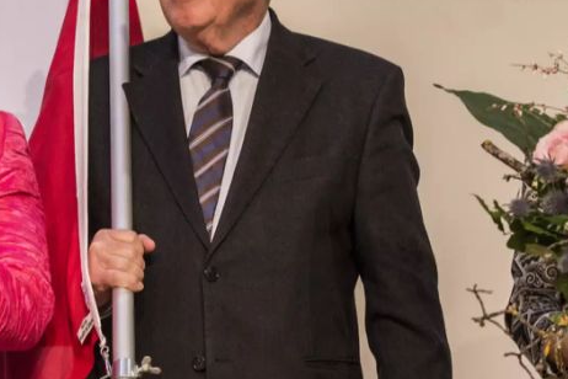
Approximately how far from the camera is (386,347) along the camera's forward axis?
9.79 ft

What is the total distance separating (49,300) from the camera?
9.51 ft

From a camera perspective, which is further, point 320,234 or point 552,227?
point 320,234

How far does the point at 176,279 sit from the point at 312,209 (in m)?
0.28

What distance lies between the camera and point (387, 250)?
2994 millimetres

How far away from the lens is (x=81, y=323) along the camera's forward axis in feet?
9.75

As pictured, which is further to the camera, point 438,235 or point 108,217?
point 438,235

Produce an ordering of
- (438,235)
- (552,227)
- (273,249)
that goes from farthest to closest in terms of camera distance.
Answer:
(438,235) → (273,249) → (552,227)

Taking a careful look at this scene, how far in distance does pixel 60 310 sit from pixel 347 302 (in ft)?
1.74

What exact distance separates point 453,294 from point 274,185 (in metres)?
1.03

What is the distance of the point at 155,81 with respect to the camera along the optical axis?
312cm

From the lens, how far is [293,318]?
294cm

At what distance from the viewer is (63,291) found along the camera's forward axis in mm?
3065

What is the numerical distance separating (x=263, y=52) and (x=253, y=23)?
70 mm

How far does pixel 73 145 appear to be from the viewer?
3.17 metres

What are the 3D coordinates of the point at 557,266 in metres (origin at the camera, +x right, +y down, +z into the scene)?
(0.40, 0.11, 2.46)

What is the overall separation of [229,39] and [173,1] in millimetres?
130

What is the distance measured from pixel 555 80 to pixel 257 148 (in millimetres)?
1248

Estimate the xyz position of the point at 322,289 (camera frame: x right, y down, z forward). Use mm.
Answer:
(69, 180, 2978)

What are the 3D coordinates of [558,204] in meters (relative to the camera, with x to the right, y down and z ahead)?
(0.40, 0.02, 2.45)

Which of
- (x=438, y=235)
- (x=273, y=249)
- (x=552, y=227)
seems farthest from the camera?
(x=438, y=235)

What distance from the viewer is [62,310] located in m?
3.05
